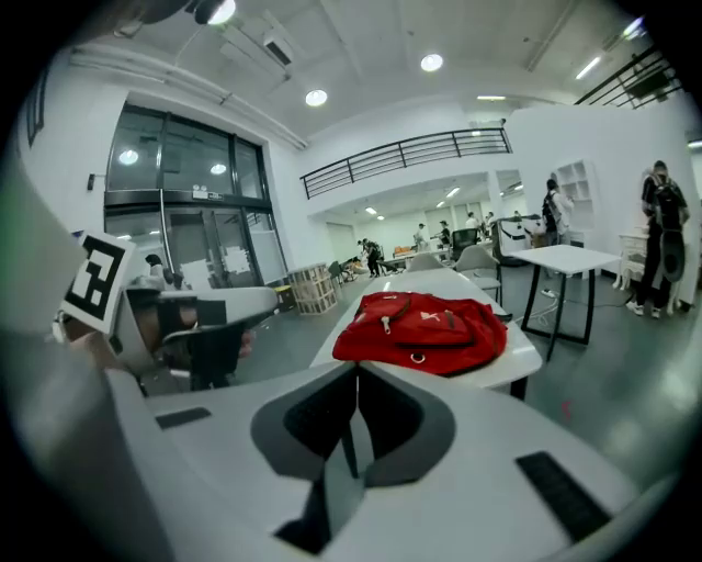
> Camera distance of the red backpack, in centimeters?
Approx. 40 cm
> camera to pixel column 241, row 187 distance pls
Measure in centimeters.
Approx. 309 cm
